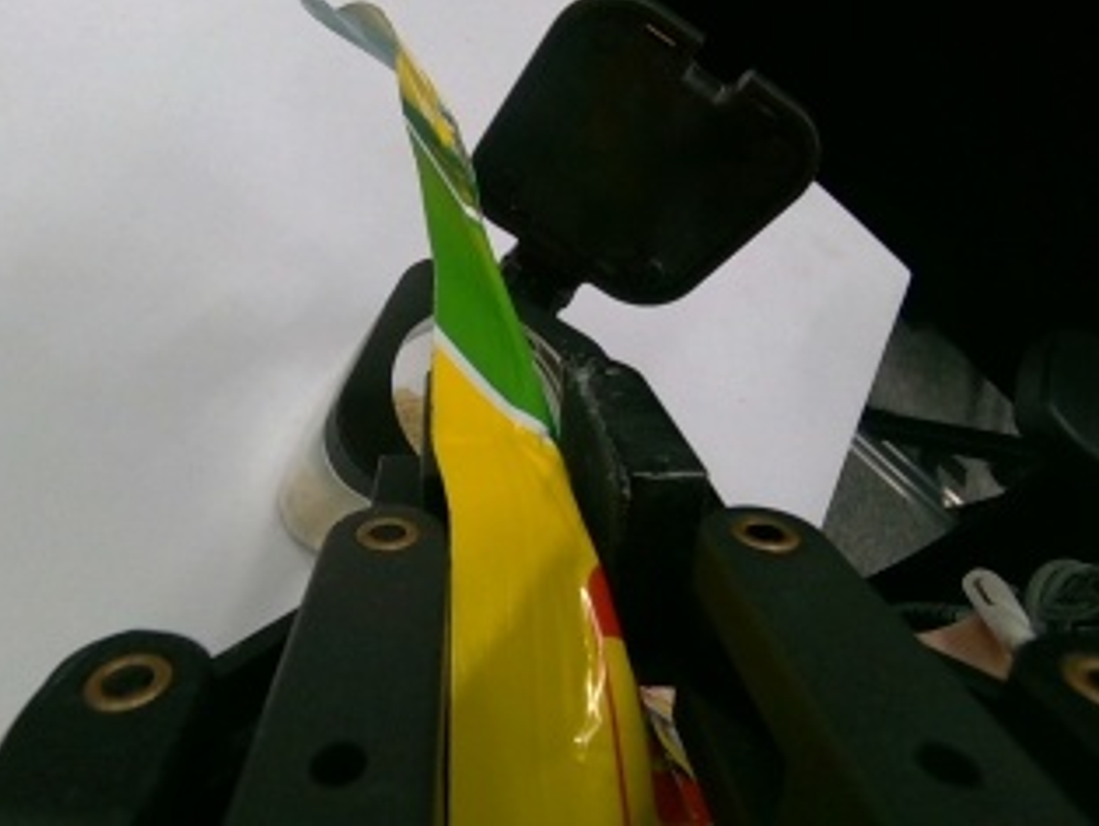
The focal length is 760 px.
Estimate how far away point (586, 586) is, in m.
0.081
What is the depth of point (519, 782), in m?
0.067
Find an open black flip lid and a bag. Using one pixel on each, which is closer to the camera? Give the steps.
Open black flip lid: at (645, 152), depth: about 19.1 cm
Bag: at (498, 565), depth: about 8.2 cm
Compare the depths: 8.2 < 19.1
Closer to the camera: bag
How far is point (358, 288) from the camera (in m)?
0.302
